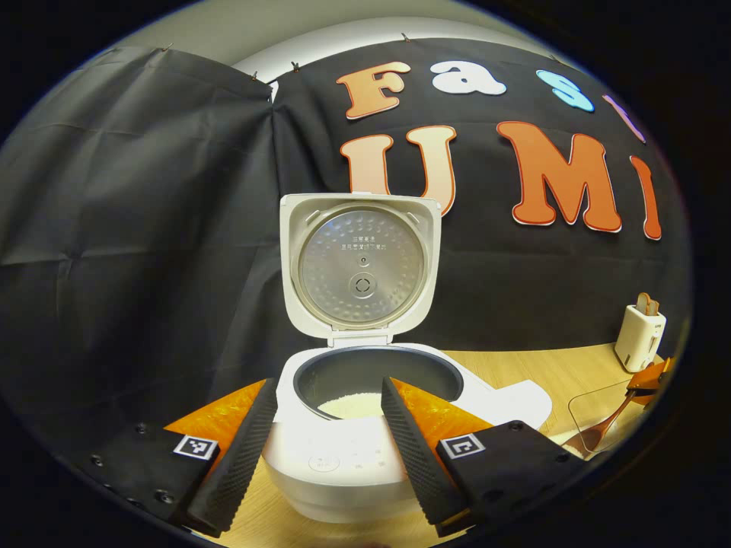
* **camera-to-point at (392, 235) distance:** 37 cm
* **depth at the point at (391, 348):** 37 cm
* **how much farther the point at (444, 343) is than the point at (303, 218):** 35 cm
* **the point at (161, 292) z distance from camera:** 46 cm
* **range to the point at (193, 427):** 7 cm
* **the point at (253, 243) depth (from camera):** 76 cm
